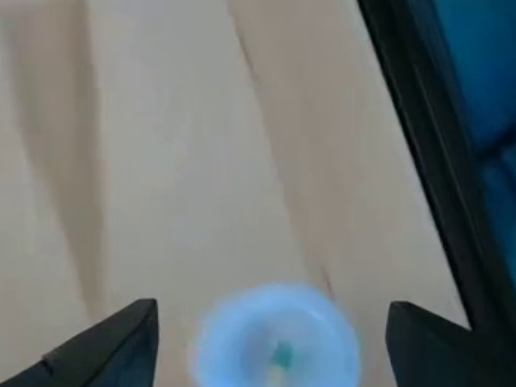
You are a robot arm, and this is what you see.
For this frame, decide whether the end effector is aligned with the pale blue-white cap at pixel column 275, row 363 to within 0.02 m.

No.

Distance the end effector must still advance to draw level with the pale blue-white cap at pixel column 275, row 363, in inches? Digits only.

1.6

